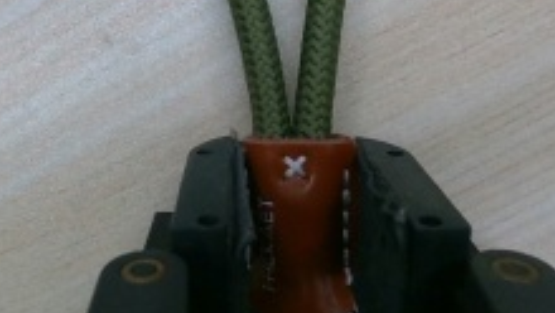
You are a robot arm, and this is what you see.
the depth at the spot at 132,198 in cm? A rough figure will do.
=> roughly 11 centimetres
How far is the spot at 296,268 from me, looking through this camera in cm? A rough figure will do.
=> roughly 9 centimetres
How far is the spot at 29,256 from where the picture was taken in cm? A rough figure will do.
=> roughly 11 centimetres
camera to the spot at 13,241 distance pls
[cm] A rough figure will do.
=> roughly 11 centimetres
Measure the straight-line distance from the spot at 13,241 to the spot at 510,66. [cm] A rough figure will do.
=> roughly 11 centimetres
